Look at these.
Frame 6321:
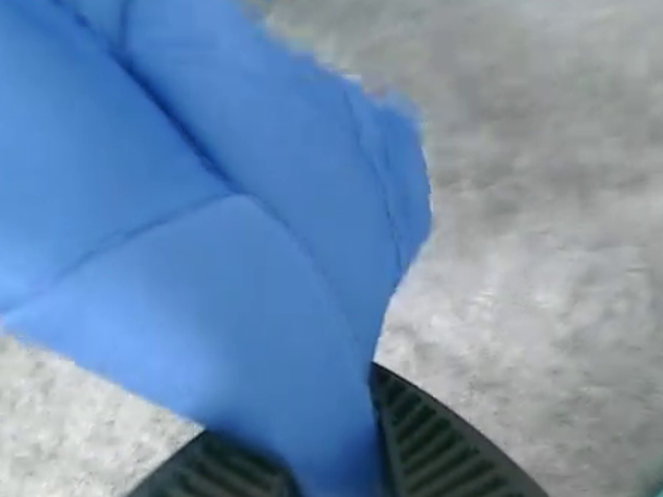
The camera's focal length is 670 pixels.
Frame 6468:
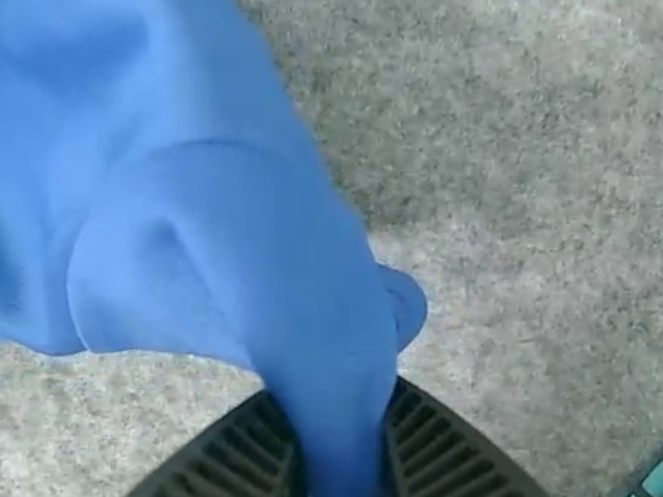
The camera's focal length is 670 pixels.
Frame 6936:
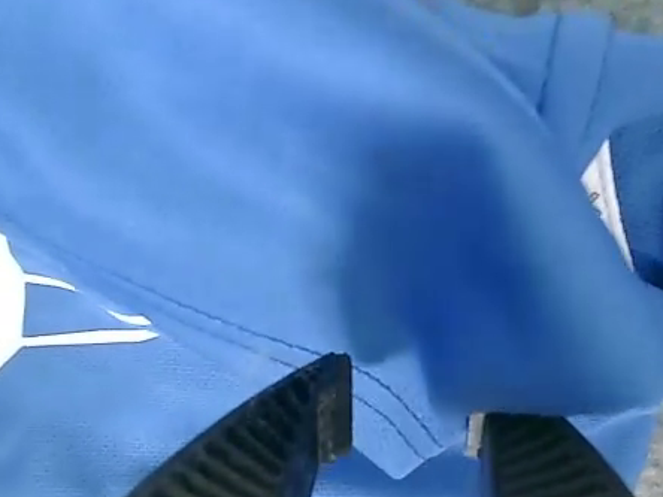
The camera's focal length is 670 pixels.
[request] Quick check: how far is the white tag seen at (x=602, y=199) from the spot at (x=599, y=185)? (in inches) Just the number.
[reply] 0.1
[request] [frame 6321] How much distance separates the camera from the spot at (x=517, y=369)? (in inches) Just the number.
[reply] 8.1
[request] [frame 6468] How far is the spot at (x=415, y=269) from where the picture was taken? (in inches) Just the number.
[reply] 8.6
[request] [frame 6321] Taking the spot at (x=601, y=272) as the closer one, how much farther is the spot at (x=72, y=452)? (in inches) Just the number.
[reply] 1.6
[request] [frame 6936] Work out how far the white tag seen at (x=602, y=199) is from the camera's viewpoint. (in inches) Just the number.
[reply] 4.9
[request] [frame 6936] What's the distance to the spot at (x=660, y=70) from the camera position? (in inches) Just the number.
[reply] 4.6
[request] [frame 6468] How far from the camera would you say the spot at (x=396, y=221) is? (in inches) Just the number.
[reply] 8.5
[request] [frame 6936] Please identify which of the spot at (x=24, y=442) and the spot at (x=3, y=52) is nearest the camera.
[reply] spot at (x=3, y=52)
